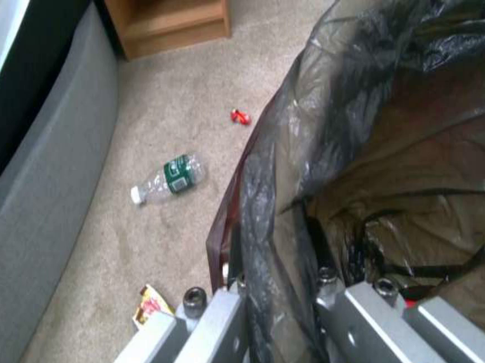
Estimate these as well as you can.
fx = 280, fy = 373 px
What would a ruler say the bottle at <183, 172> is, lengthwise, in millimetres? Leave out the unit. 187
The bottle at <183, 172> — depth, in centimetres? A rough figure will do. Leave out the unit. 69
